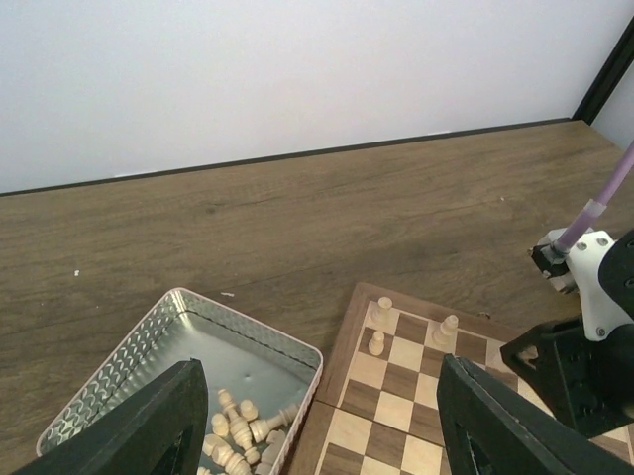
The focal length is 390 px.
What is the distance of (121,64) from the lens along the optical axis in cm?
48.8

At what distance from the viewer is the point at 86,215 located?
52.0 centimetres

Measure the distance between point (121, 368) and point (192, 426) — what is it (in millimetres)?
323

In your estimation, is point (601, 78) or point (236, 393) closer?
point (236, 393)

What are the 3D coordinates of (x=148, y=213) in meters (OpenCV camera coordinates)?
(-0.236, -0.038, 0.528)

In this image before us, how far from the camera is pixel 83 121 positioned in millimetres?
525

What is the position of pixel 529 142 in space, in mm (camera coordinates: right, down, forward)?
(379, -178, 701)

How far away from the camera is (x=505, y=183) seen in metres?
0.615

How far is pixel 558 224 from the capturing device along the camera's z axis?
55.7 centimetres

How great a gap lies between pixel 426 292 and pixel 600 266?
0.280 m

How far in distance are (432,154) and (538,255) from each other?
0.423m

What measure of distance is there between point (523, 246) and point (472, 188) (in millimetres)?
126

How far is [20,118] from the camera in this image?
498 mm

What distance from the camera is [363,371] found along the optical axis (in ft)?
1.202

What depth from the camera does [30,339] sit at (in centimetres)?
39.6

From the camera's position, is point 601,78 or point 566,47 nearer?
point 566,47

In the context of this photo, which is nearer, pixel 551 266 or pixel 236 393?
pixel 551 266
